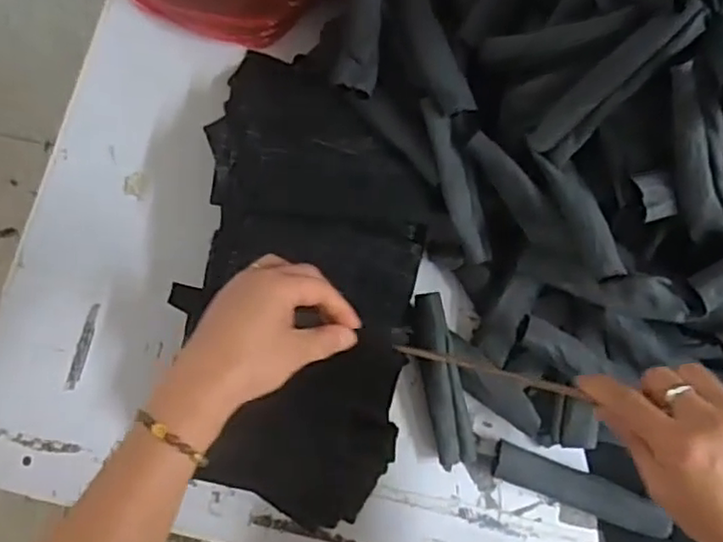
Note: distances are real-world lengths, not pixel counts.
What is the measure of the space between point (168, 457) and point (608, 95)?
0.406 m

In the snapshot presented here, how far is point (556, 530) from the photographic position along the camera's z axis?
604 mm

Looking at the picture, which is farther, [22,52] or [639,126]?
[22,52]

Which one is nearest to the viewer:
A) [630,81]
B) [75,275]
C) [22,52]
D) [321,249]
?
[630,81]

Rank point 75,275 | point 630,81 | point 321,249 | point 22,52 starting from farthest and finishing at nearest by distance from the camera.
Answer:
point 22,52, point 75,275, point 321,249, point 630,81

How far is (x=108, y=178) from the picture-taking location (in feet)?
2.123

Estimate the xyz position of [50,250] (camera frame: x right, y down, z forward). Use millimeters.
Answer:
(-299, -20, 627)

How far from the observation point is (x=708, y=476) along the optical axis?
382mm

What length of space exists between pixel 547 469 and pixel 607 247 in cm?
21.2

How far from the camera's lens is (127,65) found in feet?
2.167

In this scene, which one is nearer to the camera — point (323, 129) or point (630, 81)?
point (630, 81)

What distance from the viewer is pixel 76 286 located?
2.039 ft

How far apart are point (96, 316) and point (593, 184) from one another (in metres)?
0.462

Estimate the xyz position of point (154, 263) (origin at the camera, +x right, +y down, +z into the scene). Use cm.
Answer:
(-20.0, -0.8, 63.3)

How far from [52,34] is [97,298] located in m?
1.172

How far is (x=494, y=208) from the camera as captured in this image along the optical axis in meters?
0.582

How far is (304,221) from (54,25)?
1.287 metres

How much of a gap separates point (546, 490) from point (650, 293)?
199mm

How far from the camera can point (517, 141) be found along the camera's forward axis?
0.585 meters

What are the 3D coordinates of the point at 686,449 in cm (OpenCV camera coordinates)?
(18.2, 10.1, 38.8)

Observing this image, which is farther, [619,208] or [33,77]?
[33,77]

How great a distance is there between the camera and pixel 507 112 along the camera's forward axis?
1.919 ft

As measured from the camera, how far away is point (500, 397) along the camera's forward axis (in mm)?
598
